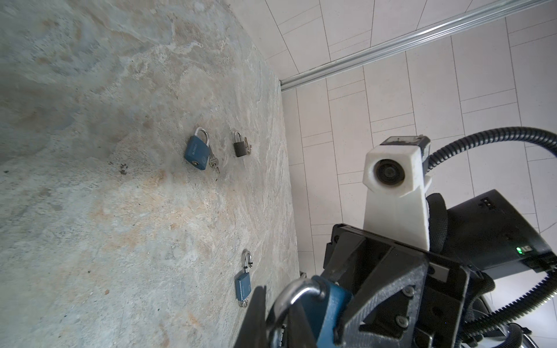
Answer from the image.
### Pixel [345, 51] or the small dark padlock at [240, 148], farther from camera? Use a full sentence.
Given pixel [345, 51] and the small dark padlock at [240, 148], the farther one from the lens is pixel [345, 51].

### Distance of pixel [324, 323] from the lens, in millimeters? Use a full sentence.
The estimated depth of pixel [324, 323] from the camera is 95 mm.

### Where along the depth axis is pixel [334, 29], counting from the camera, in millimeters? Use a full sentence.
In this image, the depth of pixel [334, 29] is roughly 590 mm.

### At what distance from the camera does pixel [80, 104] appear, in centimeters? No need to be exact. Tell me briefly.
Pixel [80, 104] has a depth from the camera of 18 cm.

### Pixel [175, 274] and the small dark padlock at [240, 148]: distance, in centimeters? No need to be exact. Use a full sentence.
The distance from pixel [175, 274] to the small dark padlock at [240, 148] is 25 cm.

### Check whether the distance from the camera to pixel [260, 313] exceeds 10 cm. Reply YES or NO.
NO

